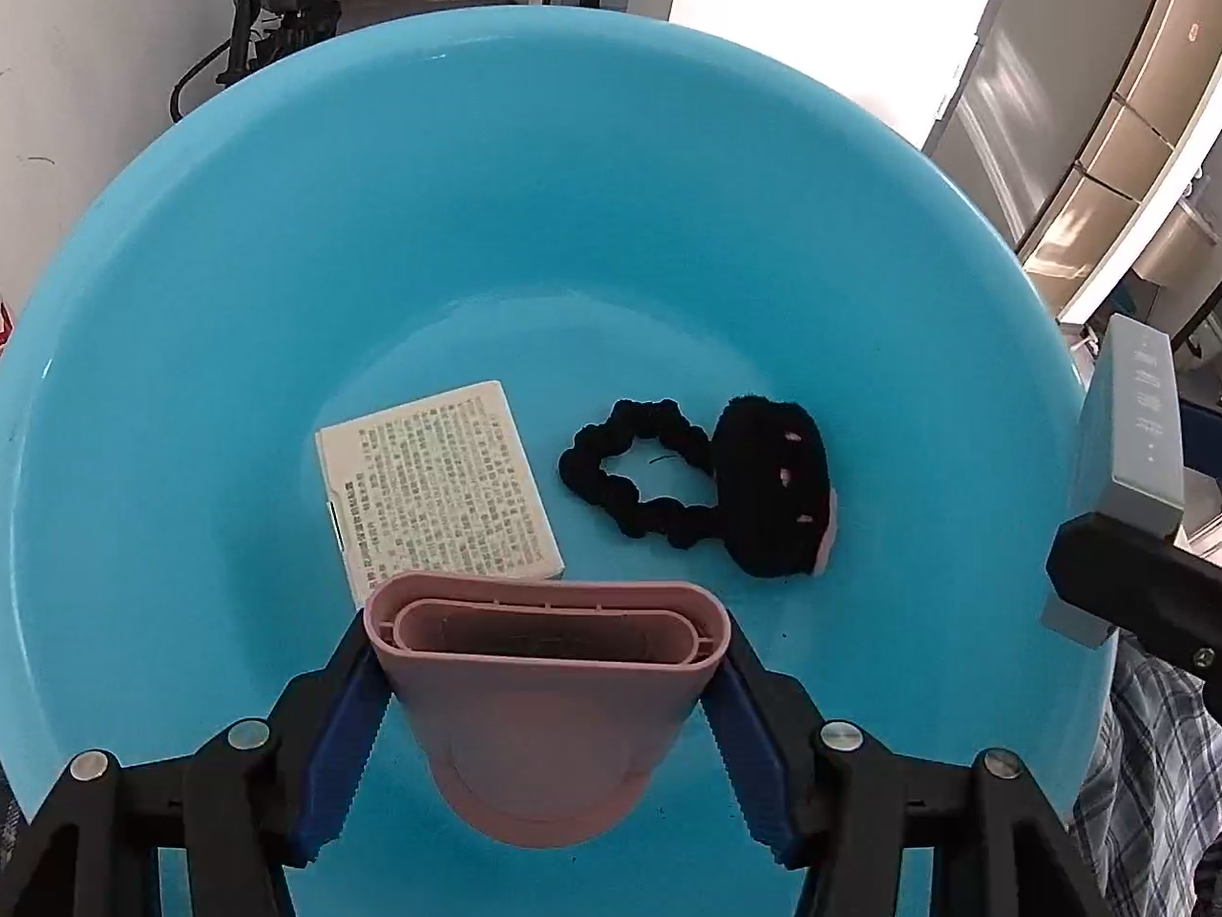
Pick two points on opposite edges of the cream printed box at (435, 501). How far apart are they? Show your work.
Physical span ≈ 5.8 cm
Endpoints: (335, 530), (532, 475)
Span in pixels = √((532 - 335)² + (530 - 475)²) = 205 px
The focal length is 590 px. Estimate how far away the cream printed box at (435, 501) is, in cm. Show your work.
Distance from the camera = focal length · physical span / span in pixels = 590 · 5.8 / 205 = 16.7 cm
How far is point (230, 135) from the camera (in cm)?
13.6
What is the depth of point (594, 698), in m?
0.093
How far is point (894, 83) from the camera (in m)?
1.229
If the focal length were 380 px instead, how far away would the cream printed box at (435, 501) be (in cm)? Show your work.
Distance from the camera = focal length · physical span / span in pixels = 380 · 5.8 / 205 = 10.8 cm
